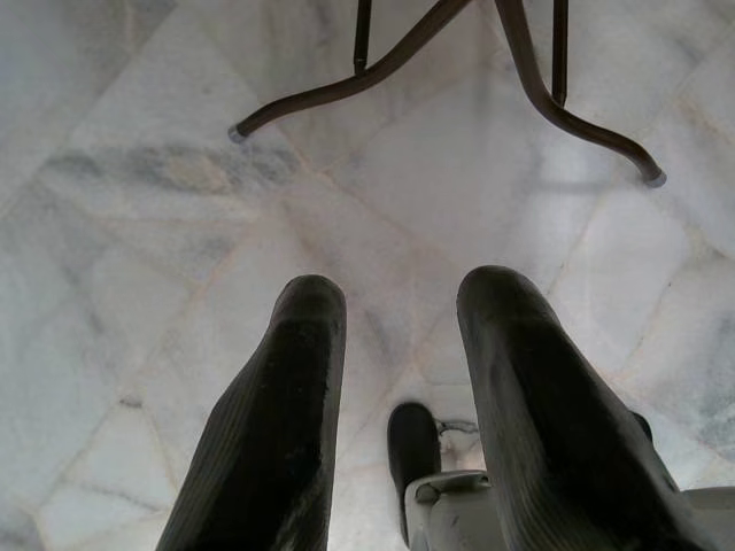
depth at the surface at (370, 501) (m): 0.637
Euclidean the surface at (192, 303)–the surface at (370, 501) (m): 0.372
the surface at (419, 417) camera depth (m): 0.639
